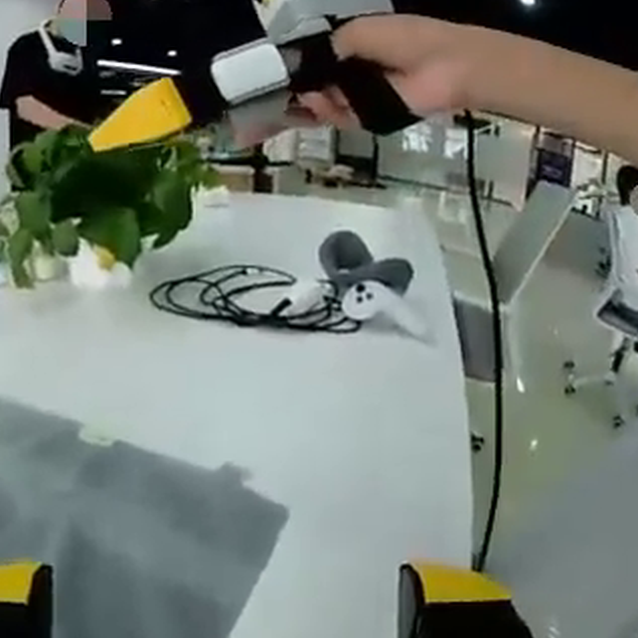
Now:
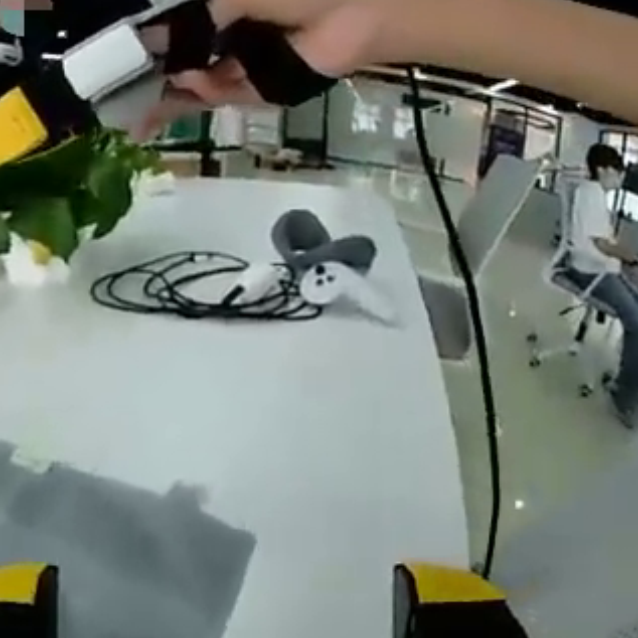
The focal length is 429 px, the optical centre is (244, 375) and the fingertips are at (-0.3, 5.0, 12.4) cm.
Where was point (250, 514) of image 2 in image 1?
[285, 491]
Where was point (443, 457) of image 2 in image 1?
[458, 466]
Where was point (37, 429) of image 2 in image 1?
[101, 412]
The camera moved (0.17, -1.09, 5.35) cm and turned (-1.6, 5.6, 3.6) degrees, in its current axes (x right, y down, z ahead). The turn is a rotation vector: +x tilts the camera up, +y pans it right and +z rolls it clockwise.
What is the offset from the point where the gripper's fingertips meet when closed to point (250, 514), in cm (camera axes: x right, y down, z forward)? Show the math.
Match in image 1: (285, 491)
Lens distortion: small
Corrected for the turn = (285, 491) rotated by (1.6, -5.6, -3.6) degrees = (250, 476)
Shift in y = 476 - 514 = -38 px
Pixels from centre = 476 - 375 = 101 px
Depth = (focal length * move down - pixels from centre * move ahead) / shift = (429 * (-1.09) - 101 * 5.35) / (-38) = (-467.61 - 540.35) / (-38) = -1007.96 / (-38) = 26.5 cm
Right of the camera ~ 0.4 cm
Down from the camera ~ 8.9 cm
Offset = (right, down, depth) - fingertips = (0.4, 8.9, 26.5) - (-0.3, 5.0, 12.4) = (0.7, 3.9, 14.1) cm
If I closed now, would that point be between the fingertips? no
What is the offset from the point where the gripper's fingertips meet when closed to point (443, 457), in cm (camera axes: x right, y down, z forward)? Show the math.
Match in image 1: (458, 466)
Lens distortion: too large to triangulate
Depth by eye ~ 31.8 cm
Right of the camera ~ 16.2 cm
Down from the camera ~ 6.7 cm
Offset = (right, down, depth) - fingertips = (16.2, 6.7, 31.8) - (-0.3, 5.0, 12.4) = (16.5, 1.7, 19.4) cm
If I closed now, would that point be between the fingertips? no
